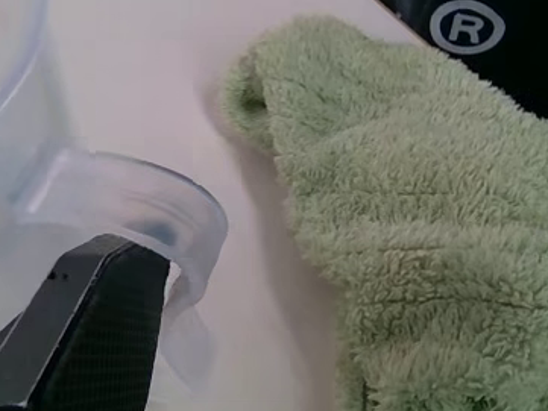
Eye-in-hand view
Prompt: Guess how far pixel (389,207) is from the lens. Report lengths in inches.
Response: 5.9

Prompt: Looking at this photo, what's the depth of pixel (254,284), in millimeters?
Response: 175

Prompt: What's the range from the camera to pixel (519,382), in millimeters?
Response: 115

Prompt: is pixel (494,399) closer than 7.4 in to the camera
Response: yes

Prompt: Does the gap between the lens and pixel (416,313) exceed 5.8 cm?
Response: yes

